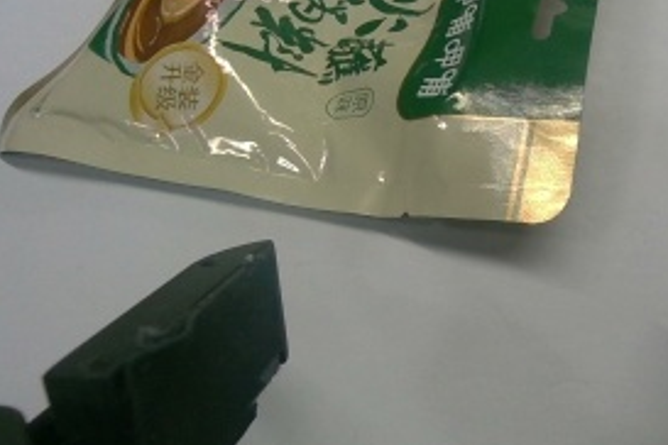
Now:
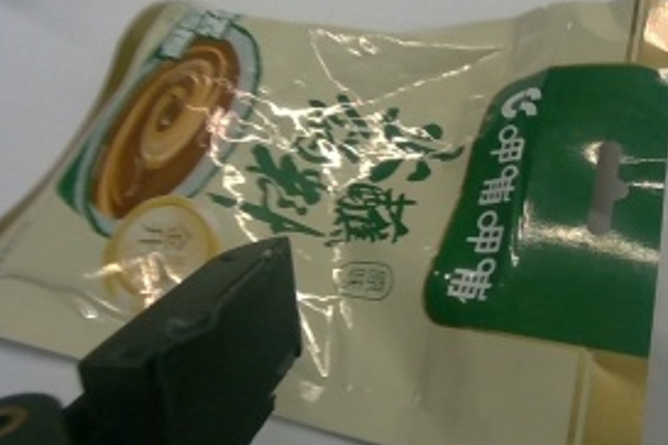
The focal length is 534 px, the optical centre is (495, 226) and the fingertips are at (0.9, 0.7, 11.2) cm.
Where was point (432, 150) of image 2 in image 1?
[409, 10]
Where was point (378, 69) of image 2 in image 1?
out of view
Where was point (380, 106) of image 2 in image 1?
out of view
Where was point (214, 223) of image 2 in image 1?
[223, 62]
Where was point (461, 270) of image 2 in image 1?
[428, 79]
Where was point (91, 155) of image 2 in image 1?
[118, 18]
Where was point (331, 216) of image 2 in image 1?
[323, 62]
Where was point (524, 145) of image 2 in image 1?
out of view
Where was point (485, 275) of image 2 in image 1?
[448, 79]
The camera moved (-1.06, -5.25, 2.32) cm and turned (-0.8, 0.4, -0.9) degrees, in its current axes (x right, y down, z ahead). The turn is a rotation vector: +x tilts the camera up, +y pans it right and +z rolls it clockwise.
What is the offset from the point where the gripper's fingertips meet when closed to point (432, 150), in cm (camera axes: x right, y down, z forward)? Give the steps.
Same point in image 1: (409, 10)
Lens distortion: small
With the camera's turn undone = (409, 10) rotated by (0.8, -0.4, 0.9) degrees = (408, 0)
Parallax in y = 0 - 150 = -150 px
Pixels from centre = 0 - 226 = -226 px
Depth = (focal length × move down - pixels from centre × move ahead) / parallax = (534 × (-5.25) - (-226) × 2.32) / (-150) = (-2803.5 - (-524.32)) / (-150) = -2279.18 / (-150) = 15.2 cm
Right of the camera = (x - centre x) × depth / focal length = (432 - 495) × 15.2 / 534 = -1.8 cm
Down from the camera = (y - centre y) × depth / focal length = (150 - 226) × 15.2 / 534 = -2.2 cm
From the fingertips = (right, down, depth) - fingertips = (-1.8, -2.2, 15.2) - (0.9, 0.7, 11.2) = (-2.7, -2.9, 4.0) cm
Would closing now pinch that exact spot? no
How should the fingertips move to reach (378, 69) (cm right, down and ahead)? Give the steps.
Same point in image 1: out of view, so can't triangulate
Estimated depth ≈ 16.4 cm
Right of the camera = (x - centre x) × depth / focal length = (378 - 495) × 16.4 / 534 = -3.6 cm
Down from the camera = (y - centre y) × depth / focal length = (69 - 226) × 16.4 / 534 = -4.8 cm
From the fingertips = (right, down, depth) - fingertips = (-3.6, -4.8, 16.4) - (0.9, 0.7, 11.2) = (-4.5, -5.5, 5.2) cm
Would closing now pinch that exact spot? no
